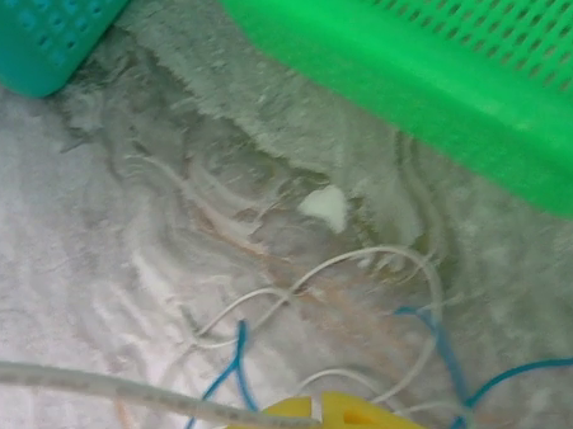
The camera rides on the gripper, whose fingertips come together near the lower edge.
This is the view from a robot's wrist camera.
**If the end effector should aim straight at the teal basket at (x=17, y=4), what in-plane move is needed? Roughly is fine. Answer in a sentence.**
The gripper is lined up with the teal basket at (x=17, y=4) once it moves 12 cm left and 7 cm up.

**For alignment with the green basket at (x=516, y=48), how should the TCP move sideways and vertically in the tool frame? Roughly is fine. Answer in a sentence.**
Before approaching the green basket at (x=516, y=48), the arm must first move 9 cm right and 5 cm up.

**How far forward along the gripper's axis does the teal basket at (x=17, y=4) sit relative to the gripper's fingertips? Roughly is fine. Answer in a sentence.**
Counting only the direction the gripper points, the teal basket at (x=17, y=4) is ahead of the jaw tips by 15 cm.

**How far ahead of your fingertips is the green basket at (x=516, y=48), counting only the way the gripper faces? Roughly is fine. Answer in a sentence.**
Ignoring sideways offset, the green basket at (x=516, y=48) is ahead of the fingertips along the gripper's axis by 15 cm.

